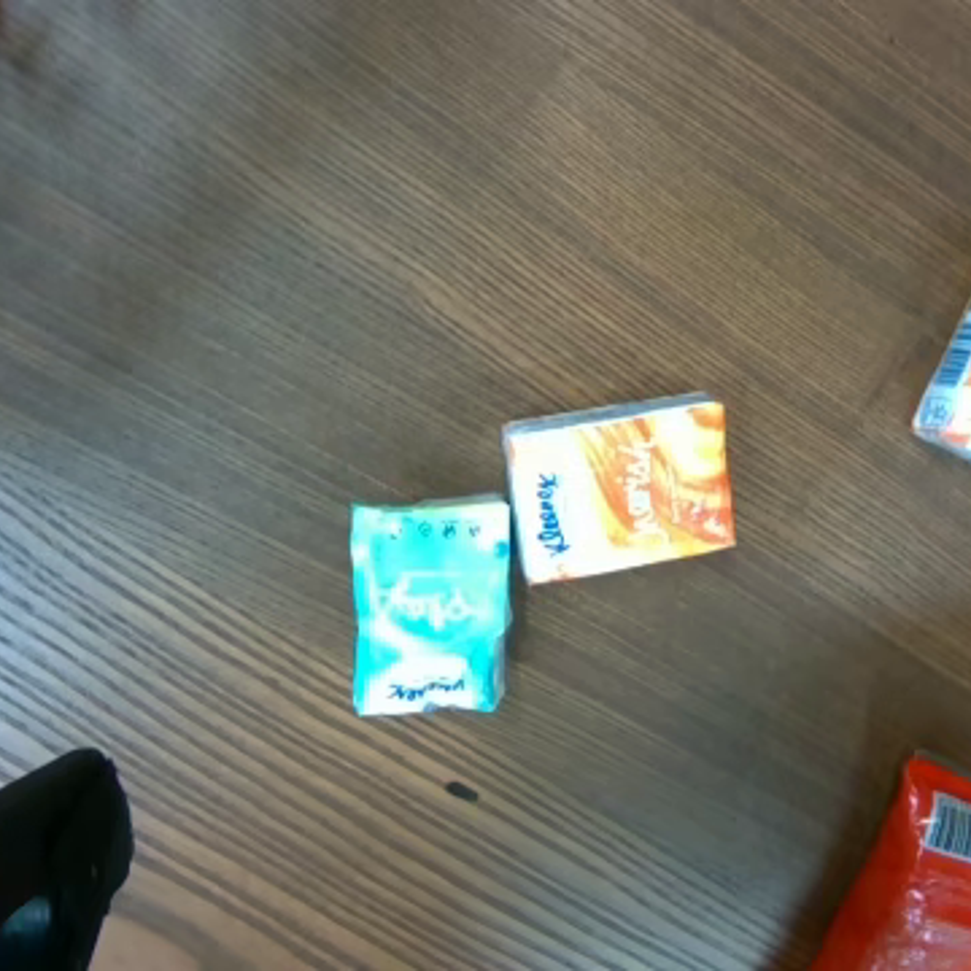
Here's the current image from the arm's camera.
- To come in line with the stationary gripper, must the barcode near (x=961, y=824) move to the left?
- Yes.
- Which direction in the image, down or up, should the packet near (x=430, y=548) be moved toward the barcode?
- Down.
- in this photo, which way does the barcode have to slide to end up at the packet: right or left?
- Left.
